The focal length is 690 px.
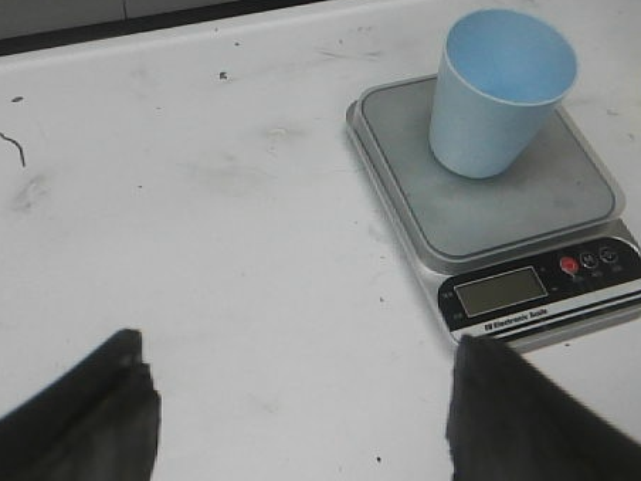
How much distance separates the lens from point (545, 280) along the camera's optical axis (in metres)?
0.428

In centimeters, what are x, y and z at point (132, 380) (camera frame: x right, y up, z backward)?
(-2.8, -2.1, -10.4)

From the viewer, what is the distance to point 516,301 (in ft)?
1.373

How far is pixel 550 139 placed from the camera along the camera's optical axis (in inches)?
18.50

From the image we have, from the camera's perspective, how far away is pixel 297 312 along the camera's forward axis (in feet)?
1.392

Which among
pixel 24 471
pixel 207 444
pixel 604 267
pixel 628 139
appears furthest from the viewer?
pixel 628 139

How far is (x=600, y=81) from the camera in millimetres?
558

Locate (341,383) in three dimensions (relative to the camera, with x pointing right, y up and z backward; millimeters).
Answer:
(12, -82, -403)

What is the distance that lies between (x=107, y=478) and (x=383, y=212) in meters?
0.385

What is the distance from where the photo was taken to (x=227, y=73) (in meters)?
0.524

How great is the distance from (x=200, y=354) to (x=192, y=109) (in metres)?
0.188

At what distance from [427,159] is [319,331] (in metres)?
0.131

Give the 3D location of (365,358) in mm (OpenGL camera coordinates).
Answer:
(26, -69, -413)

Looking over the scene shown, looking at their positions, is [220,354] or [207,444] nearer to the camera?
[207,444]

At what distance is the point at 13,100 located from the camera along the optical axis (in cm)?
49.0

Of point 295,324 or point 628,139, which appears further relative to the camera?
point 628,139

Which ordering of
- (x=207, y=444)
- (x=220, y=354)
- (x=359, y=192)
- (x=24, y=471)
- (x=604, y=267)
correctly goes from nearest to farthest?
(x=24, y=471) < (x=207, y=444) < (x=220, y=354) < (x=604, y=267) < (x=359, y=192)

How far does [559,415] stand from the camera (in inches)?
3.51

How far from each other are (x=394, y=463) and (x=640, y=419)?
0.148 meters

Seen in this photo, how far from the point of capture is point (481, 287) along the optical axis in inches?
16.54

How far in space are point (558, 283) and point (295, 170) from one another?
18.6 centimetres

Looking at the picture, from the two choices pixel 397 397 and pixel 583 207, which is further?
pixel 583 207

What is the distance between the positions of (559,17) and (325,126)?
0.245 meters
